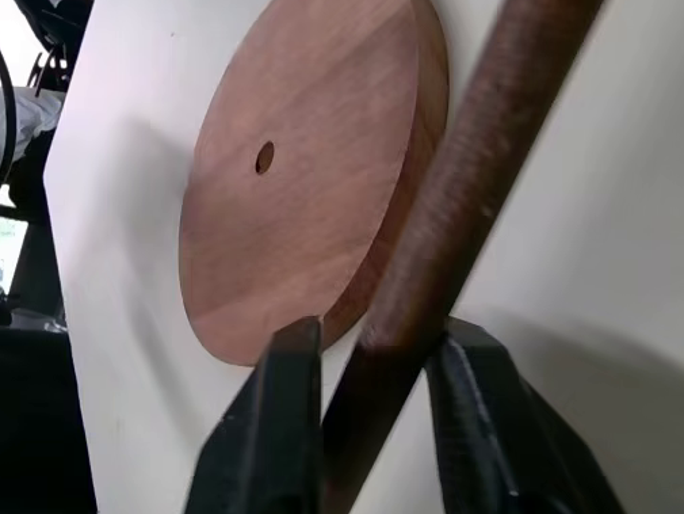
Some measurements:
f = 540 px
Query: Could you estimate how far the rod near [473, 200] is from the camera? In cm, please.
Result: The camera is 7cm from the rod near [473, 200].
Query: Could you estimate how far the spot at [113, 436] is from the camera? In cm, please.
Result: The camera is 27cm from the spot at [113, 436].
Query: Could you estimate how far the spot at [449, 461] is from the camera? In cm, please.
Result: The camera is 8cm from the spot at [449, 461].
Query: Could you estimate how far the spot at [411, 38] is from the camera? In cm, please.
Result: The camera is 14cm from the spot at [411, 38].
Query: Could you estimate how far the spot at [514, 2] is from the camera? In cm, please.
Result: The camera is 7cm from the spot at [514, 2].
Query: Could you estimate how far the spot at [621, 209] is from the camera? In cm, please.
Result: The camera is 10cm from the spot at [621, 209].
